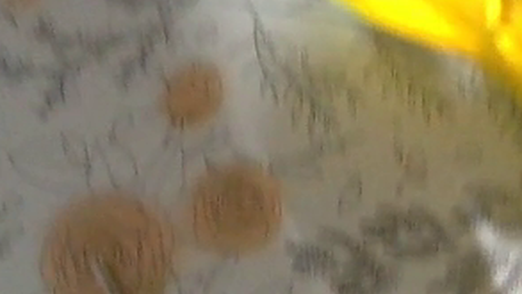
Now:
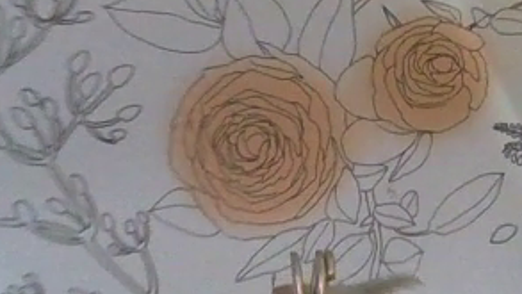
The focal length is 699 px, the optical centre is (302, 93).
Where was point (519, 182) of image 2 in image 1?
[305, 290]
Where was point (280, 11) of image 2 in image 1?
[131, 160]
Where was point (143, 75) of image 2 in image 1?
[28, 204]
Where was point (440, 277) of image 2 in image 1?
out of view
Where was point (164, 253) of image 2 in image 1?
out of view
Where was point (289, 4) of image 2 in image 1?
[138, 155]
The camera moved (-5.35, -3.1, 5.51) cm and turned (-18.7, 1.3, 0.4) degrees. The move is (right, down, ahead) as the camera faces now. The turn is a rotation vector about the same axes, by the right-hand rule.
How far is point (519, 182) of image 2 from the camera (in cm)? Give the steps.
Match in image 1: (305, 290)
Lens distortion: small
Corrected for the turn = (305, 290) rotated by (18.7, -1.3, -0.4) degrees = (290, 57)
Disparity in x = 290 - 519 = -229 px
Pixels from centre = 290 - 302 = -12 px
Depth = (focal length * move right - pixels from centre * move ahead) / disparity = (699 * (-5.35) - (-12) * 5.51) / (-229) = (-3739.65 - (-66.12)) / (-229) = -3673.53 / (-229) = 16.0 cm
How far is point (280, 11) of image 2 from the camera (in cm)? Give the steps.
Match in image 1: (131, 160)
Lens distortion: small
Corrected for the turn = (131, 160) rotated by (18.7, -1.3, -0.4) degrees = (110, -70)
Disparity in x = 110 - 280 = -170 px
Pixels from centre = 110 - 302 = -192 px
Depth = (focal length * move right - pixels from centre * move ahead) / disparity = (699 * (-5.35) - (-192) * 5.51) / (-170) = (-3739.65 - (-1057.92)) / (-170) = -2681.73 / (-170) = 15.8 cm
